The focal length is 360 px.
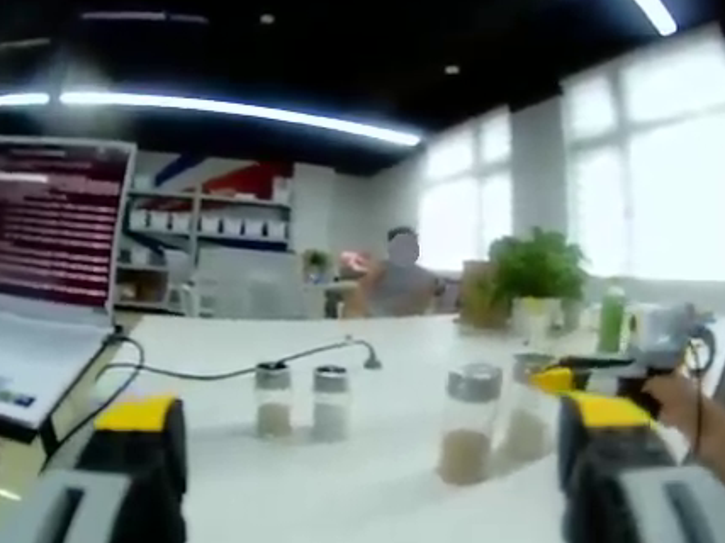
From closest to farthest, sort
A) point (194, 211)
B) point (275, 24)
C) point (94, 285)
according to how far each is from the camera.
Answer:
point (94, 285)
point (275, 24)
point (194, 211)

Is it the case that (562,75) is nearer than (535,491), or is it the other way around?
(535,491)

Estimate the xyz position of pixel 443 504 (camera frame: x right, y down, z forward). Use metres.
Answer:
(0.075, 0.225, 0.279)

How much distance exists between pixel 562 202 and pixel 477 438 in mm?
2916

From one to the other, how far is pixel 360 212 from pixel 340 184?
59.9 cm

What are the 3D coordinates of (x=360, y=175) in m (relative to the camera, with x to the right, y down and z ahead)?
(-0.035, -1.658, 5.986)

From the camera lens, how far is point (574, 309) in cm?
115.8

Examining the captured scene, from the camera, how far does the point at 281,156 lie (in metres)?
5.424

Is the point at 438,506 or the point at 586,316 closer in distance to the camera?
the point at 438,506

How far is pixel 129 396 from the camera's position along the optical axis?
0.437 m

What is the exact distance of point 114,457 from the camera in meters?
0.063

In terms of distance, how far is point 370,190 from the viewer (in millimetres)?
6025

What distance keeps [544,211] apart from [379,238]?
3.239 meters

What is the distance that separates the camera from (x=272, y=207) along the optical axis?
526.1cm

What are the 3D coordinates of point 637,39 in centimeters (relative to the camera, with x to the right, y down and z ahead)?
(217.3, -178.2, 168.9)

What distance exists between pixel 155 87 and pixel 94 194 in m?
3.883

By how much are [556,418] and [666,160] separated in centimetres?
244.7

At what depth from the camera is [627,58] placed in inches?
72.24

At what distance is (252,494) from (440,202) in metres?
4.282

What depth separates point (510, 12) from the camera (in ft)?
6.216

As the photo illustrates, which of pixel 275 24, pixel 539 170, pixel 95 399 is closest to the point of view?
pixel 95 399

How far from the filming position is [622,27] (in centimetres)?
168.8

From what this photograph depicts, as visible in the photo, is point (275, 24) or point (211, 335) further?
point (275, 24)
